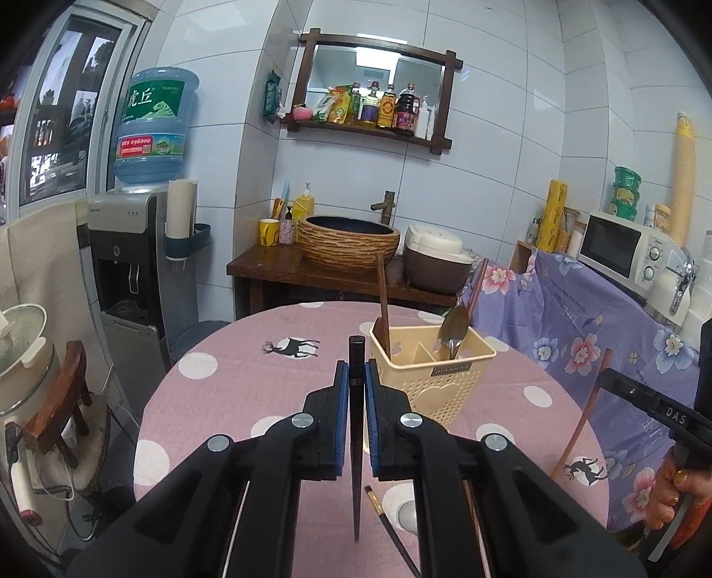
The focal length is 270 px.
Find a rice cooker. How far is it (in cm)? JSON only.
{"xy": [436, 259], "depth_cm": 80.8}
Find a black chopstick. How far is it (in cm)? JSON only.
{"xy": [369, 492], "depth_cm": 25.1}
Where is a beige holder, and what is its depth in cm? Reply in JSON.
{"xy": [438, 386], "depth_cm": 27.6}
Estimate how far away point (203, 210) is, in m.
0.821
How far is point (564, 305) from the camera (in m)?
0.865
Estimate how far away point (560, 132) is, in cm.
99.3
